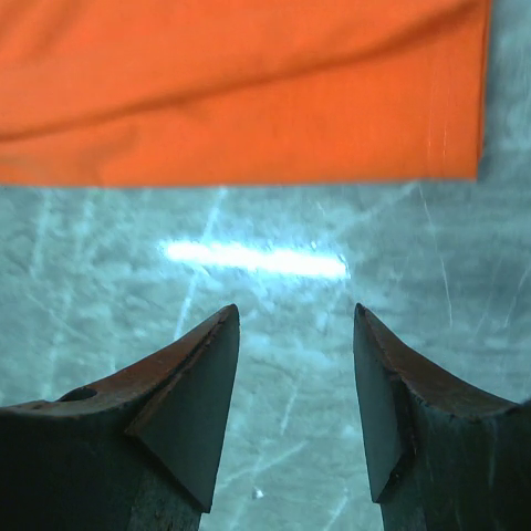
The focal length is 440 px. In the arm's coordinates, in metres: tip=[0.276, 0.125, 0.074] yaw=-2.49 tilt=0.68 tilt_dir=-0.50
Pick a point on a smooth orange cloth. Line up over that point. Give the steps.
Smooth orange cloth: at (73, 93)
Where the gripper would land: (342, 267)
Offset right in the picture: about -0.144 m
Offset up in the picture: about 0.083 m
Picture right, in the arm's axes = (cos(yaw), sin(yaw)) = (cos(-2.49), sin(-2.49)) = (-0.795, -0.606)
Picture up, in the arm's axes = (-sin(yaw), cos(yaw)) = (0.606, -0.795)
Move = offset right * picture right + offset up * picture up = -0.144 * (-0.795, -0.606) + 0.083 * (0.606, -0.795) = (0.165, 0.021) m
New position = tip + move = (0.276, 0.125) + (0.165, 0.021) = (0.441, 0.146) m
Distance to move = sqrt(0.165^2 + 0.021^2) = 0.166 m
Lined up already (within 0.02 m)? 0.166 >= 0.02, so no
